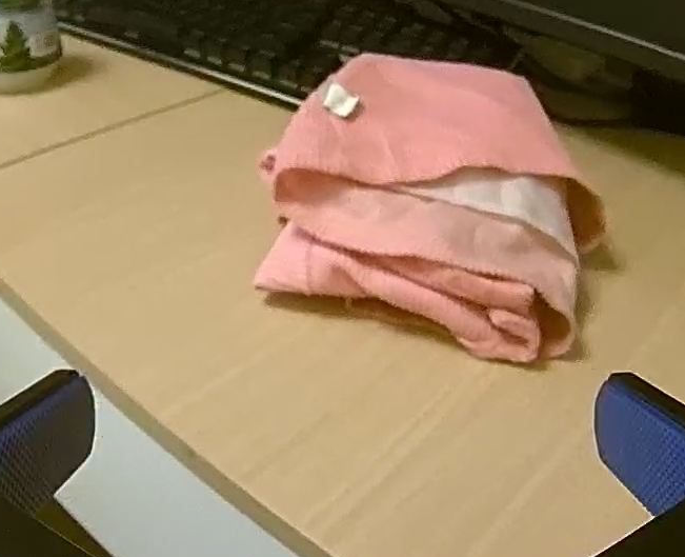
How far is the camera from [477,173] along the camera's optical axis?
37.3cm

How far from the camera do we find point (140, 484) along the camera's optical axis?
337mm

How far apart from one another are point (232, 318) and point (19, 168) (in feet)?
0.64

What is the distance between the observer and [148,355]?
13.46 inches

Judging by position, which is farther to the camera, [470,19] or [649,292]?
[470,19]

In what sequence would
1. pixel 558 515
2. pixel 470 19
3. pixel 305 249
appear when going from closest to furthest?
pixel 558 515
pixel 305 249
pixel 470 19

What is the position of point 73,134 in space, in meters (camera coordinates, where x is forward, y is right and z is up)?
(0.502, -0.180, 0.093)

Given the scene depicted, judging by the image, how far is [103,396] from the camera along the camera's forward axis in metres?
0.33

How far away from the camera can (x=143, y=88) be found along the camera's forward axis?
57.3 cm

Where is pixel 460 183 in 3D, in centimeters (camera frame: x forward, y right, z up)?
(37.0, 5.6, 4.4)

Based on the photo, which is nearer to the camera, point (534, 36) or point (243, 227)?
point (243, 227)

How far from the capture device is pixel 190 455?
0.30 metres

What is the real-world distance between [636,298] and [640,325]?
0.02m

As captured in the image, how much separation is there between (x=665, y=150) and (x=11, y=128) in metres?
0.48

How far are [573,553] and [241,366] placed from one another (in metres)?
0.16

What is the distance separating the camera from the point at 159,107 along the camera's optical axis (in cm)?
54.7

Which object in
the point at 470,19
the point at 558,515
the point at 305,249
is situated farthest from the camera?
the point at 470,19

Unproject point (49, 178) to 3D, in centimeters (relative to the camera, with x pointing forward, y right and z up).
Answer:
(45.7, -17.8, 5.8)

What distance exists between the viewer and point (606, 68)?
623mm

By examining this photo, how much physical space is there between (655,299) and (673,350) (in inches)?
1.72

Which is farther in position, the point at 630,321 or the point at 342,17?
the point at 342,17

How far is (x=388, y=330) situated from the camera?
0.37 m

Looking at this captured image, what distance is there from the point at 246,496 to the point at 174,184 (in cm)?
23.2
